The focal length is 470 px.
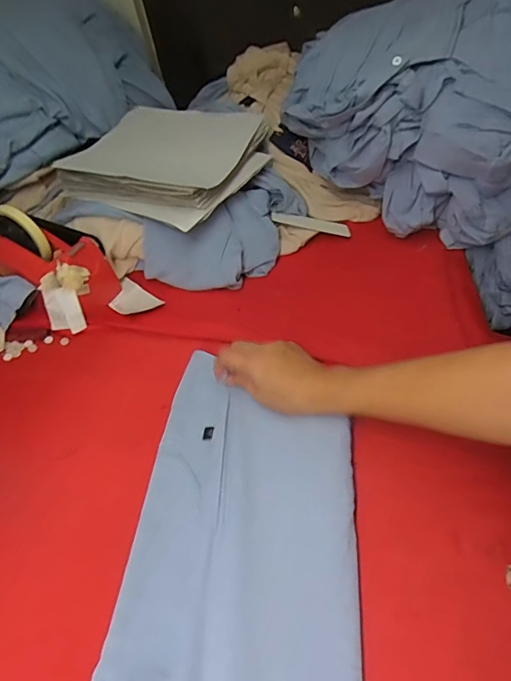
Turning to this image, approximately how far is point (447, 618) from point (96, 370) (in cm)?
43.6

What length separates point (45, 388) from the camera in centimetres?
57.5

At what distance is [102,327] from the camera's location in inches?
24.05

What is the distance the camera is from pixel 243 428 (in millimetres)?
492

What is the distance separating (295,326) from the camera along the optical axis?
0.577 meters

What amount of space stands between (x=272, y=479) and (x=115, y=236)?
0.396 metres

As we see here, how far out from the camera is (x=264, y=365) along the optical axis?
0.485m

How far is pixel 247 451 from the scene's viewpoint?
476 millimetres

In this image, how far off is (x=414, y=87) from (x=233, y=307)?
35.3 cm

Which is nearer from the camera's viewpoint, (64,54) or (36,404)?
(36,404)

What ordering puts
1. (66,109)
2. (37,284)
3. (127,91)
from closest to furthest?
1. (37,284)
2. (66,109)
3. (127,91)

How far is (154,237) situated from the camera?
64.2 cm

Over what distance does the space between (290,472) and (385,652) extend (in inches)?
6.37

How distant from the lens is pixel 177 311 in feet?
2.049

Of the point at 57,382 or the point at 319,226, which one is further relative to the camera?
the point at 319,226

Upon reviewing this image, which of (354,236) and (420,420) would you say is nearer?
(420,420)

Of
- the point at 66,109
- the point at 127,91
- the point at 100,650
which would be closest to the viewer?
the point at 100,650

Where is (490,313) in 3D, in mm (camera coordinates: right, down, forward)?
(357, -41, 715)

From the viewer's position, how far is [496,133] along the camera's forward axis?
0.582m

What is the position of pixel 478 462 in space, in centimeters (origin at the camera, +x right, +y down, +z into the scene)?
(21.9, 12.0, 46.2)

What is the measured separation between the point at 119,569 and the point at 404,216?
22.04 inches

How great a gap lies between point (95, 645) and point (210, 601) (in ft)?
0.312

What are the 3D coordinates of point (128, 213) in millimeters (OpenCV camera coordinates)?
(-172, -172, 636)
